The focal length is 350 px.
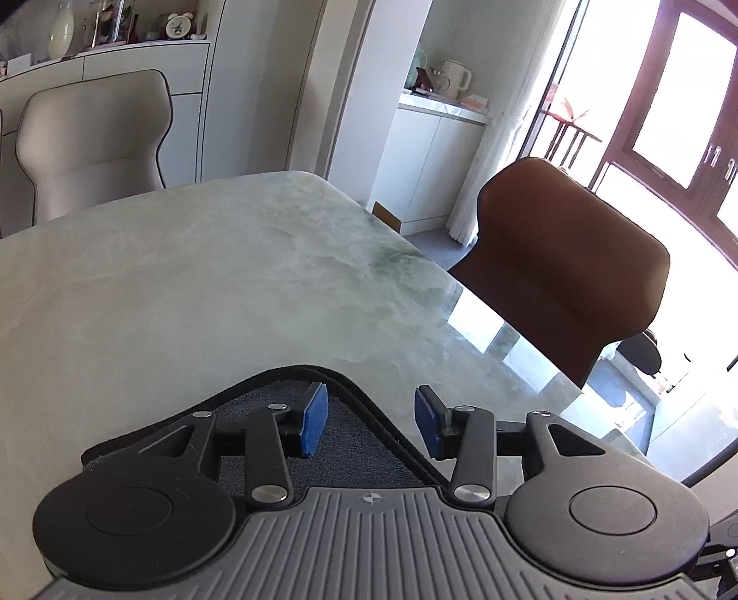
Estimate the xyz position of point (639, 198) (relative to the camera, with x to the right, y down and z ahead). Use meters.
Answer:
(1.593, -0.673, 1.512)

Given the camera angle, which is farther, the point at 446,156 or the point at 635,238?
the point at 446,156

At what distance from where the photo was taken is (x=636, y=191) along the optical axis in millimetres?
1513

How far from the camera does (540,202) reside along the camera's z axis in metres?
0.65

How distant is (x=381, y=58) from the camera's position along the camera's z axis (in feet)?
3.09

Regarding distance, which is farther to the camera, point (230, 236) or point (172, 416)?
point (230, 236)

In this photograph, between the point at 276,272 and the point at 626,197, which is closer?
the point at 276,272

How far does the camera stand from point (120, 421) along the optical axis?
0.572 feet

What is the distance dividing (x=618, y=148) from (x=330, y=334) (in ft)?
7.10

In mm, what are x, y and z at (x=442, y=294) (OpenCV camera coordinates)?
(77, -19, 368)

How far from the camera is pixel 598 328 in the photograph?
2.042 ft

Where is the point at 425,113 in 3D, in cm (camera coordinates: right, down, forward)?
(27.3, -97.4, 149.4)

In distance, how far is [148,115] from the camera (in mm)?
664

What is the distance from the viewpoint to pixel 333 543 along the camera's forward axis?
47mm

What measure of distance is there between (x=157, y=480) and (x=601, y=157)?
2.31 meters

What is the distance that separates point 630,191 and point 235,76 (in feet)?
6.89

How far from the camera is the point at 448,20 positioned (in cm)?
159.0

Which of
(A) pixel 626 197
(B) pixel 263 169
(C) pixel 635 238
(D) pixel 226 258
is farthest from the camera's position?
(A) pixel 626 197

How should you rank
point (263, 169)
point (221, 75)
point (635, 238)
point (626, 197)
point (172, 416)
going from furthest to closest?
1. point (626, 197)
2. point (263, 169)
3. point (221, 75)
4. point (635, 238)
5. point (172, 416)

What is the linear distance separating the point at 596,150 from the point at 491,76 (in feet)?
2.58

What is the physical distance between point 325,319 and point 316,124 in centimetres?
109.2

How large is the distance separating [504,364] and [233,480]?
0.840 feet

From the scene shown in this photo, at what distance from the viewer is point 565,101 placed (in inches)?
63.86
